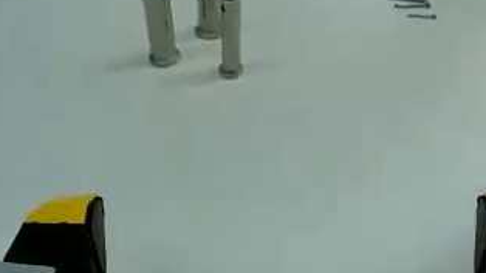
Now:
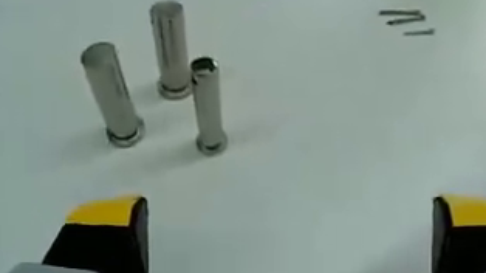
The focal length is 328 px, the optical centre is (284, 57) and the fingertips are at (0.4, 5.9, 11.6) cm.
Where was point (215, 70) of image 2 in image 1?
[240, 3]
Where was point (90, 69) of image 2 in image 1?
out of view
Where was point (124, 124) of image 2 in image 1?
[164, 52]
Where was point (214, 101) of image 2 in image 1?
[236, 29]
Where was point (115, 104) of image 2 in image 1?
[160, 34]
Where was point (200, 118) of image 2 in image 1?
[224, 47]
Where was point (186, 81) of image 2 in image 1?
[218, 26]
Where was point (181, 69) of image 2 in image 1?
[215, 16]
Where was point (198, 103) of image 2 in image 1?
[224, 35]
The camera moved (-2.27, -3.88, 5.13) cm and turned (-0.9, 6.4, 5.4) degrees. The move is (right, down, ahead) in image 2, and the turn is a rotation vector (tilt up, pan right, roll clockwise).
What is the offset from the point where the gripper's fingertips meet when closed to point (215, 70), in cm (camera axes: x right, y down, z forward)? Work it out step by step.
In image 1: (240, 3)
Lens distortion: small
With the camera's turn undone = (240, 3) rotated by (0.9, -6.4, -5.4) degrees = (197, 3)
Disparity in y = 3 - 70 = -67 px
Pixels from centre = 3 - 57 = -54 px
Depth = (focal length * move down - pixels from centre * move ahead) / disparity = (328 * (-3.88) - (-54) * 5.13) / (-67) = (-1272.64 - (-277.02)) / (-67) = -995.62 / (-67) = 14.9 cm
Right of the camera = (x - centre x) * depth / focal length = (215 - 284) * 14.9 / 328 = -3.1 cm
Down from the camera = (y - centre y) * depth / focal length = (70 - 57) * 14.9 / 328 = 0.6 cm
Offset = (right, down, depth) - fingertips = (-3.1, 0.6, 14.9) - (0.4, 5.9, 11.6) = (-3.5, -5.3, 3.3) cm
Between the fingers? no
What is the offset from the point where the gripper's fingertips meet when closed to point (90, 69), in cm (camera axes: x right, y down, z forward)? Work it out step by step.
In image 1: out of view, so can't triangulate
Estimated depth ≈ 13.8 cm
Right of the camera ≈ -9.3 cm
Down from the camera ≈ 0.6 cm
Offset = (right, down, depth) - fingertips = (-9.3, 0.6, 13.8) - (0.4, 5.9, 11.6) = (-9.7, -5.3, 2.2) cm
Between the fingers? no
